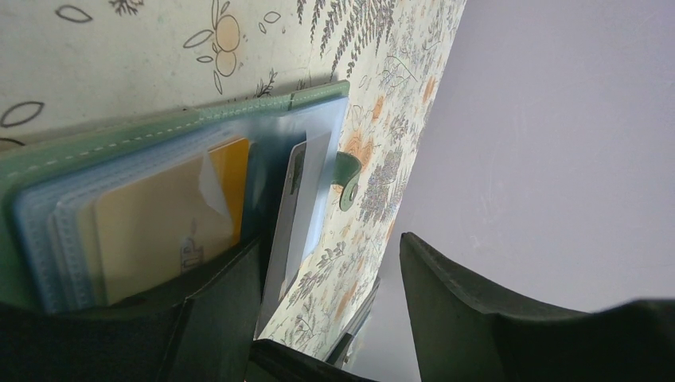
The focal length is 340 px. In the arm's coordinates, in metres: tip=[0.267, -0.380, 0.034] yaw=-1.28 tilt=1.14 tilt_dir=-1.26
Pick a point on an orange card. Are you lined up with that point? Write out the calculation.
Orange card: at (159, 231)
Going straight down, the gripper lands at: (293, 221)
Error right in the picture ≈ -0.051 m
Error up in the picture ≈ 0.057 m, after correcting for the viewing angle (in raw pixels, the point is below the landing spot)
Picture right, in the arm's axes = (cos(yaw), sin(yaw)) = (cos(-1.28), sin(-1.28)) = (0.287, -0.958)
Picture up, in the arm's axes = (-sin(yaw), cos(yaw)) = (0.958, 0.287)
Move = error right · picture right + error up · picture up = -0.051 · (0.287, -0.958) + 0.057 · (0.958, 0.287) = (0.040, 0.065) m
Goal = tip + move = (0.267, -0.380) + (0.040, 0.065) = (0.307, -0.315) m
Distance to move = √(0.040² + 0.065²) = 0.076 m
Lined up (within 0.02 m)? 0.076 ≥ 0.02, so no
